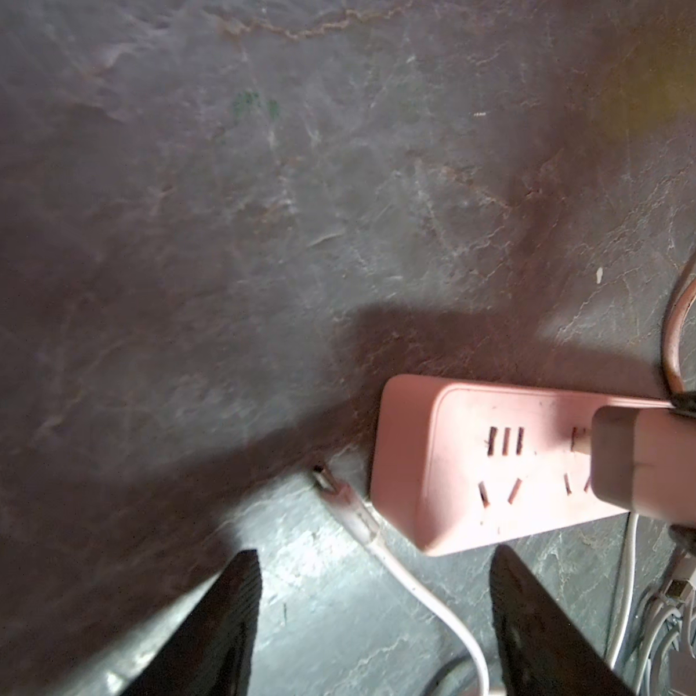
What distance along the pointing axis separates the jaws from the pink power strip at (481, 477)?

2.0 centimeters.

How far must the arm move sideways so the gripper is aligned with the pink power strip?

3.0 centimeters to the right.

